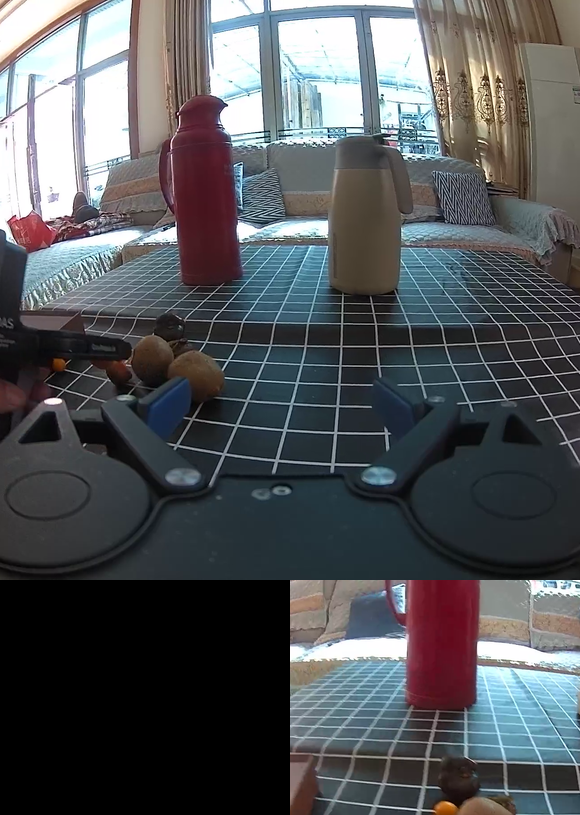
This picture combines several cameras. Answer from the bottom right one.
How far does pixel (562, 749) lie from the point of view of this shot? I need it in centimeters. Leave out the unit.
36.4
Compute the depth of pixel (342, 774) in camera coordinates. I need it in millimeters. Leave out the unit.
334
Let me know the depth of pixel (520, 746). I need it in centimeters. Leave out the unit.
37.4
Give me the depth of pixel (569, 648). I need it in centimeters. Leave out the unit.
176.9
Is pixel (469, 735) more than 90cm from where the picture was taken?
Nope
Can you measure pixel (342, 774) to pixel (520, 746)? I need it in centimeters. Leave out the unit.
23.6
